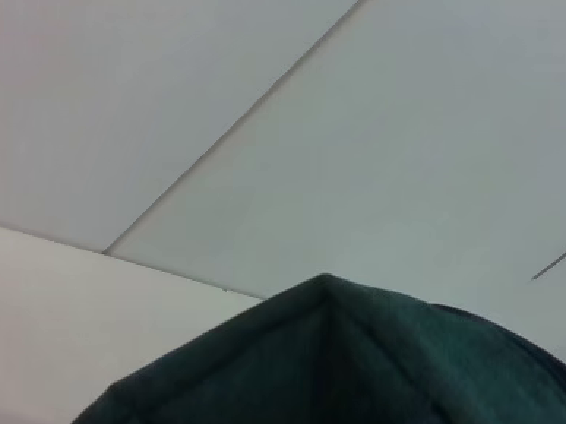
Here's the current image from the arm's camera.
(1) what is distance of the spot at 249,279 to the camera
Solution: 558 millimeters
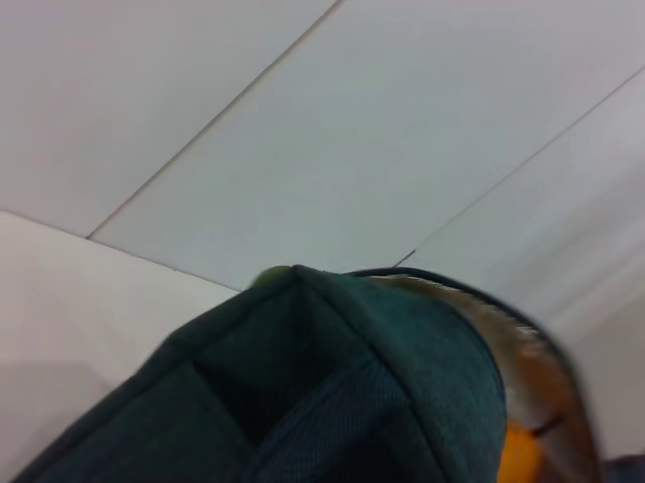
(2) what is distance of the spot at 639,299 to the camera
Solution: 1534 millimeters
